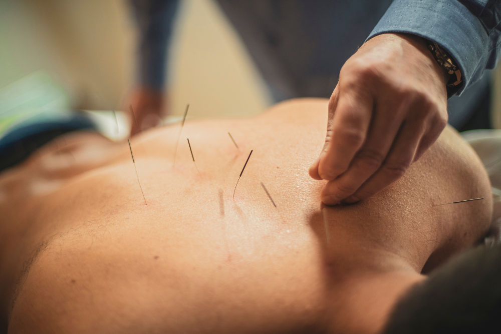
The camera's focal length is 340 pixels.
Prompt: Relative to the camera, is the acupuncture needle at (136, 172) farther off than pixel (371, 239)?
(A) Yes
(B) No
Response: A

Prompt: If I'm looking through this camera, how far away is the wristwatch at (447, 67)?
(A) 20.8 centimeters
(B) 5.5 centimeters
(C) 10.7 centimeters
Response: A

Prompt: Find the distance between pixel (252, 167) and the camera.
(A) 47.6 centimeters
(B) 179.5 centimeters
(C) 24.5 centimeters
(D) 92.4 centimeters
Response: C

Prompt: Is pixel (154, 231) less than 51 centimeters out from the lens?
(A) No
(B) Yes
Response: B

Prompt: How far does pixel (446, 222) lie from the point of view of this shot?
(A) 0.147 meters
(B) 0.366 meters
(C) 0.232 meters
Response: C

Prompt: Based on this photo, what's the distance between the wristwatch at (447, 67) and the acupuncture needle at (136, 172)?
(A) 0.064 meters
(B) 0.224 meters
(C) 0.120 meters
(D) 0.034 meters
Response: B

